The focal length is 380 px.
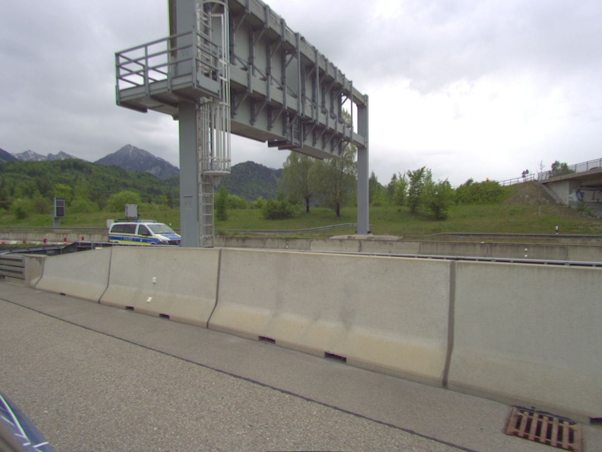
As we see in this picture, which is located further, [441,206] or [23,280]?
[441,206]

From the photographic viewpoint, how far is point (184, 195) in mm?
10340

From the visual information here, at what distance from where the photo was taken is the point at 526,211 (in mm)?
50378

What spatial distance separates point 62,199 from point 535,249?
69006 millimetres

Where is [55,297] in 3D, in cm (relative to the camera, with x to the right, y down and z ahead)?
(-563, 157, 872)

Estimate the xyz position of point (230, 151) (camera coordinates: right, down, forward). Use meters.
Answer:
(-1.89, -1.92, 10.03)

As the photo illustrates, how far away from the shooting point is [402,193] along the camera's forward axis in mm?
62096

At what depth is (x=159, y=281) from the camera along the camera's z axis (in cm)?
668

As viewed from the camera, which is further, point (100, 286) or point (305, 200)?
point (305, 200)

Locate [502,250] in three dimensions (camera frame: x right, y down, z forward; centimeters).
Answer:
(1045, 121, 1932)

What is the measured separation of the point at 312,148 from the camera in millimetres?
18257

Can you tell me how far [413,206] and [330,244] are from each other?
107 feet

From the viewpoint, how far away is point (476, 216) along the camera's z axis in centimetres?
5107

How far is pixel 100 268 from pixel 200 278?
3.46 m

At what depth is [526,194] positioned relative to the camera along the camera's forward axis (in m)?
56.1

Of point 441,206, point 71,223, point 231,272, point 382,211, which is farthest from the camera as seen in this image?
point 71,223

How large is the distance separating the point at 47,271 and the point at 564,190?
6207 centimetres

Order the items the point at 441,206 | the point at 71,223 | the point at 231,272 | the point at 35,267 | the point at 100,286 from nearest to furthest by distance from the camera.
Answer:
the point at 231,272
the point at 100,286
the point at 35,267
the point at 441,206
the point at 71,223

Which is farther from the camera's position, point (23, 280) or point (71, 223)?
point (71, 223)

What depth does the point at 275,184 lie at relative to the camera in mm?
59743

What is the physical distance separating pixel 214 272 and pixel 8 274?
9.87 metres

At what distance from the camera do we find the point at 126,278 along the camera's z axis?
24.3 feet

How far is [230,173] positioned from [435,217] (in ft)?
147
